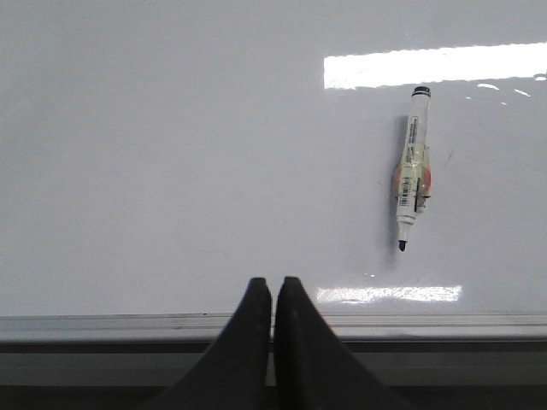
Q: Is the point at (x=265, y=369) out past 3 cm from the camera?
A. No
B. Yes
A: B
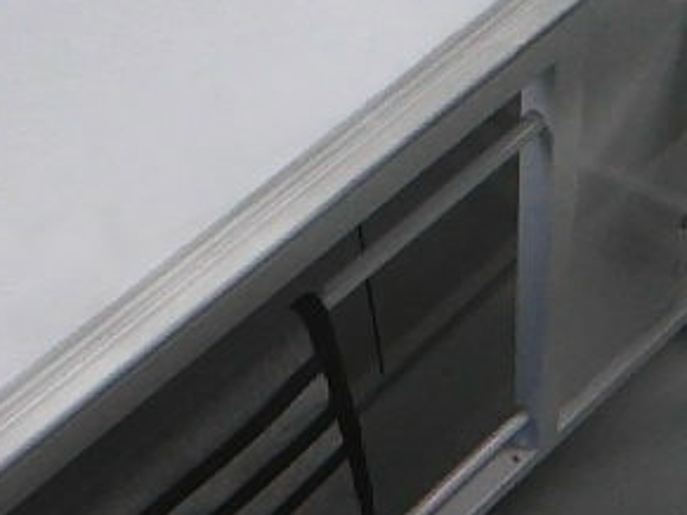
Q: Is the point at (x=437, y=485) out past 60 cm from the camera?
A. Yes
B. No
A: A
